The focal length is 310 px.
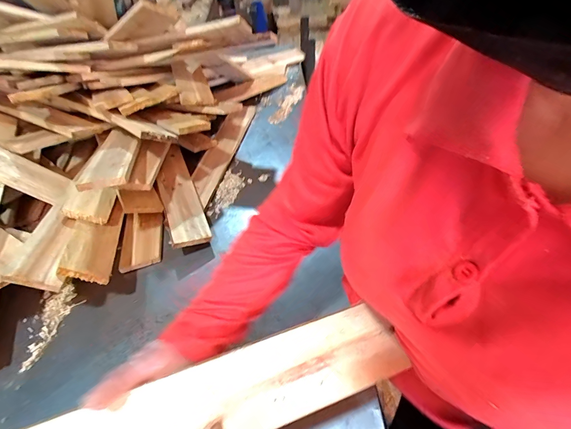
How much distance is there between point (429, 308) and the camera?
0.639ft

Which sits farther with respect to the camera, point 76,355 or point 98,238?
point 98,238

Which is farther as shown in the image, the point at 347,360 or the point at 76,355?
the point at 76,355

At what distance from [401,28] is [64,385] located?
0.655 m

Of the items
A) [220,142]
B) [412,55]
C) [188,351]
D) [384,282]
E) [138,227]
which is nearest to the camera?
[412,55]

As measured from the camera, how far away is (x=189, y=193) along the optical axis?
0.733m

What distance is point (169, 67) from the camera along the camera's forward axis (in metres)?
0.842

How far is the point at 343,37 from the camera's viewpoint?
8.69 inches

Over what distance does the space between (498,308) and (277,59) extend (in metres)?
1.197

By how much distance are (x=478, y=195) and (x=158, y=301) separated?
22.32 inches

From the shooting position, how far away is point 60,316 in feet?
1.893

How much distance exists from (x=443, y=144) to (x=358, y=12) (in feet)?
0.391

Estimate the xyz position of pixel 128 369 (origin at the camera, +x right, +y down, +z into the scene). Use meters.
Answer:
(-0.148, 0.147, 0.290)

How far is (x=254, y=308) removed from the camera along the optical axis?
36.1cm

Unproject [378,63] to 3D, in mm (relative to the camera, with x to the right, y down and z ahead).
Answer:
(60, -98, 199)

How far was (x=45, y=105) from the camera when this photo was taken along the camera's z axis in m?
0.753

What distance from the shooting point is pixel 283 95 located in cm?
104.3

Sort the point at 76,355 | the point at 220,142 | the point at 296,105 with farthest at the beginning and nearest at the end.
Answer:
the point at 296,105
the point at 220,142
the point at 76,355

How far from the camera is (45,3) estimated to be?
735mm

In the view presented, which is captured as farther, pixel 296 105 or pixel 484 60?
pixel 296 105

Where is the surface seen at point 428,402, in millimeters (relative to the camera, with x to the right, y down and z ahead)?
(176, 231, 377)

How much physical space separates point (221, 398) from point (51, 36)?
0.872 meters

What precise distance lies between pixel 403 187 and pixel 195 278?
0.506 metres
